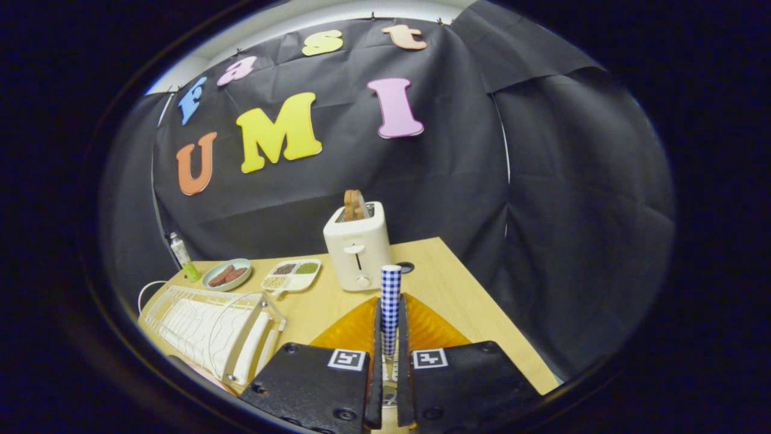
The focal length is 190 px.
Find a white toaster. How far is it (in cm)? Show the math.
Location: (357, 237)
Opposite edges: (329, 253), (389, 242)
Span in pixels = sqrt((389 - 329)^2 + (253 - 242)^2) = 61 px
Real span ≈ 11.9 cm
Depth = focal length * real span / span in pixels = 190 * 11.9 / 61 = 37.1 cm
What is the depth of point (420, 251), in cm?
53.0
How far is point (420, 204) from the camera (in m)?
0.682
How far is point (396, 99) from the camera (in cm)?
55.8
